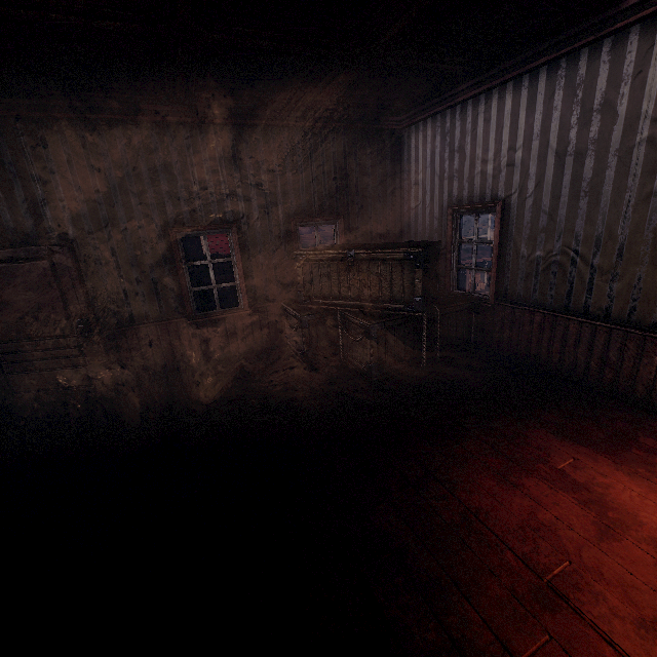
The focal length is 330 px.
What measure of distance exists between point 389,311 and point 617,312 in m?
2.57

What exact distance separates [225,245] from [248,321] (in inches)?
651

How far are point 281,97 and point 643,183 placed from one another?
177 inches

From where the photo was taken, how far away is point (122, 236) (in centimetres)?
496

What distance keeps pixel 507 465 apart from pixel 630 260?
8.48 feet

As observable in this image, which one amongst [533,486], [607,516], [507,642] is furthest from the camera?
[533,486]

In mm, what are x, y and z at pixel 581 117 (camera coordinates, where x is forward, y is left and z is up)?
(3646, -2809, 2342)

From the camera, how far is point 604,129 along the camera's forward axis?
3.48 metres

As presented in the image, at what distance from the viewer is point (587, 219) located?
378 cm

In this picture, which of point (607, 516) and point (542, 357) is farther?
point (542, 357)

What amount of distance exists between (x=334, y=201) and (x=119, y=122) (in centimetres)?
345

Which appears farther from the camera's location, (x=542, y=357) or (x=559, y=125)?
(x=542, y=357)

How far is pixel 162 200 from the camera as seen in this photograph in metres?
5.05

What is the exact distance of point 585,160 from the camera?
3.69 metres

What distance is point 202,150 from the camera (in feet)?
16.7

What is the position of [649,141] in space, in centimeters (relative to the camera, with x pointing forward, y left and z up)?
(318, -311, 182)

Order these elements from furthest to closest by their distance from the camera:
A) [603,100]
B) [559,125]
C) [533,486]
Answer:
[559,125], [603,100], [533,486]

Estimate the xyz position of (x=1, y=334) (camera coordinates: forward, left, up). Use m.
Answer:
(4.48, 4.46, -0.08)

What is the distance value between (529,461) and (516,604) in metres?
1.35

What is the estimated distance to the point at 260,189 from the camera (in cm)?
557

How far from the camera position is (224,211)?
5.44m

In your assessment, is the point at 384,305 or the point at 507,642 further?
the point at 384,305

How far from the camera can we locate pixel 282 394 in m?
4.51
